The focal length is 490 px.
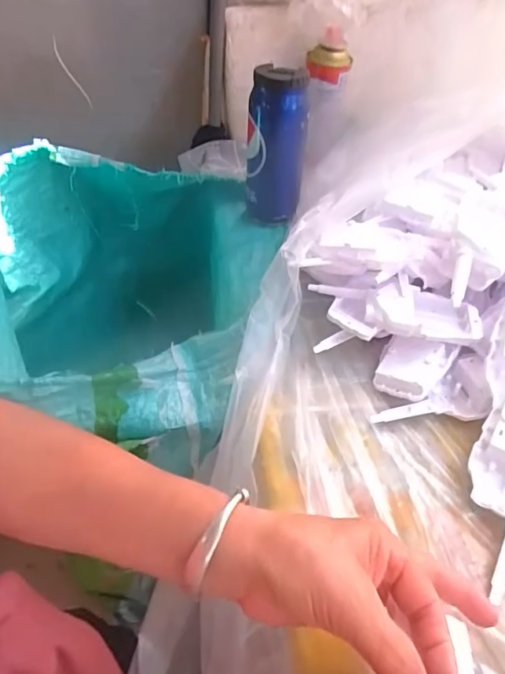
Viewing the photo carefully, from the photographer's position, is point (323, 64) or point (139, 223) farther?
point (139, 223)

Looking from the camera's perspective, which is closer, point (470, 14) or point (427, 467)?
point (427, 467)

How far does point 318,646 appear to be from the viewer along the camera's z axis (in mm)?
333

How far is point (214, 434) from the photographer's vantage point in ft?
1.48

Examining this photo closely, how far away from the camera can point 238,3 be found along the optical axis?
0.67 metres

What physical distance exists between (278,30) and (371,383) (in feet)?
1.65

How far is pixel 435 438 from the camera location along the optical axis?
0.44m

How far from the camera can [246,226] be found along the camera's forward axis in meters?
0.61

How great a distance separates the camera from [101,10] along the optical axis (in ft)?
2.50

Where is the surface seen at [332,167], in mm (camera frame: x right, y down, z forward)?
(104, -221, 614)

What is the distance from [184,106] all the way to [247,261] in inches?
22.19

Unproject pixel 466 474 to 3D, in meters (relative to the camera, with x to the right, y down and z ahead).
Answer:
(0.178, 0.112, 0.420)

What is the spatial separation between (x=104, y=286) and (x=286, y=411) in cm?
49.9

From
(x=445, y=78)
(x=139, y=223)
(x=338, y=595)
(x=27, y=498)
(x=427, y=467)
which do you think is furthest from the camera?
(x=139, y=223)

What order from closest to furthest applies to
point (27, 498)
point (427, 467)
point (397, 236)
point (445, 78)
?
1. point (27, 498)
2. point (427, 467)
3. point (397, 236)
4. point (445, 78)

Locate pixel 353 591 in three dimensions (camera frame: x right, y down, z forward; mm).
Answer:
(49, 120, 251)

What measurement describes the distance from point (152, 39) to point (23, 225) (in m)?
0.44

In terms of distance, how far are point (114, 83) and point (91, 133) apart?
0.18 m

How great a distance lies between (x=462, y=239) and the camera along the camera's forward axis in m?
0.45

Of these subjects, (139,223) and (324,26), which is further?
(139,223)

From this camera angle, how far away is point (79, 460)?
298 millimetres

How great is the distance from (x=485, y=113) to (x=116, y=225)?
52.9 cm

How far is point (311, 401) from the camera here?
45.5 centimetres
